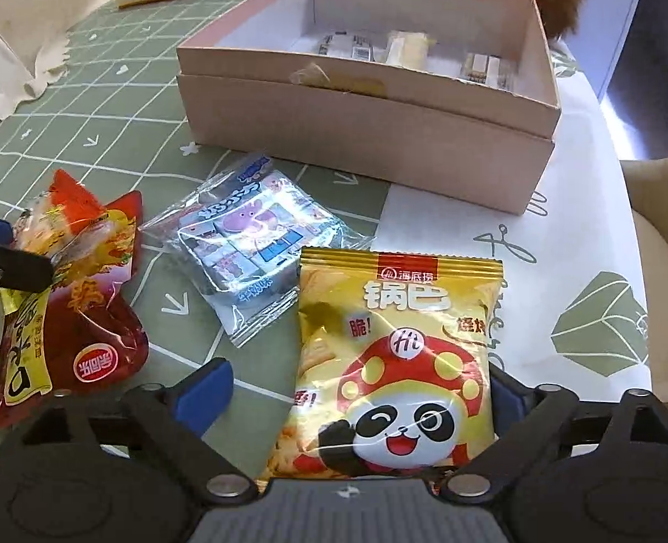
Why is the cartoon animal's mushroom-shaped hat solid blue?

It isn't; it's red with yellow spots.

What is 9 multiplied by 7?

63

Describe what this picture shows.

A robot gripper is positioned at a yellow snack bag with a cartoon panda, with other colorful packages and an open pink box on a green and white patterned cloth.

Taking the yellow panda bag located at [394, 369] as the reference, how far behind it is the spot at [56, 209] in depth? [meters] Answer in JSON.

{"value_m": 0.05}

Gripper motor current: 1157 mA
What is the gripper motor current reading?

1157 mA

Give me the direct distance from the spot at [322, 302] to the spot at [99, 386]. [meters] Answer in JSON.

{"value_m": 0.10}

Give me the direct distance from the pink box located at [372, 117] to the yellow panda bag located at [394, 369]. [meters] Answer in JSON.

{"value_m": 0.12}

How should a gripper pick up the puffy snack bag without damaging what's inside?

Grip it gently, without crushing it.

